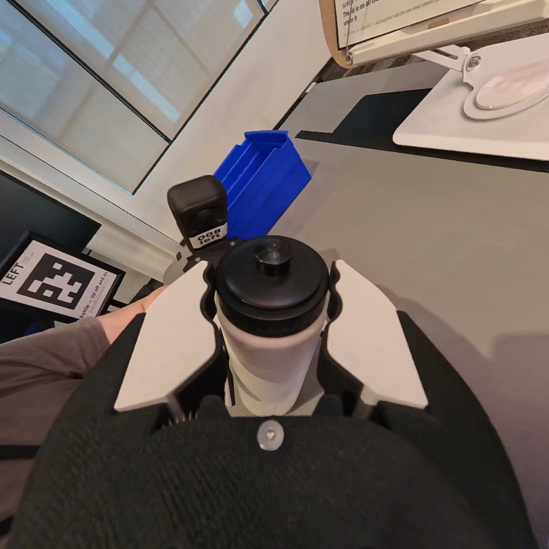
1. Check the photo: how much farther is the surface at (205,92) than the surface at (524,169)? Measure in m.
2.1 m.
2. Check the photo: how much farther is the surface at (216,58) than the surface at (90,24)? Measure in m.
0.4 m.
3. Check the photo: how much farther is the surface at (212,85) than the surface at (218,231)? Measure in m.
2.1 m.
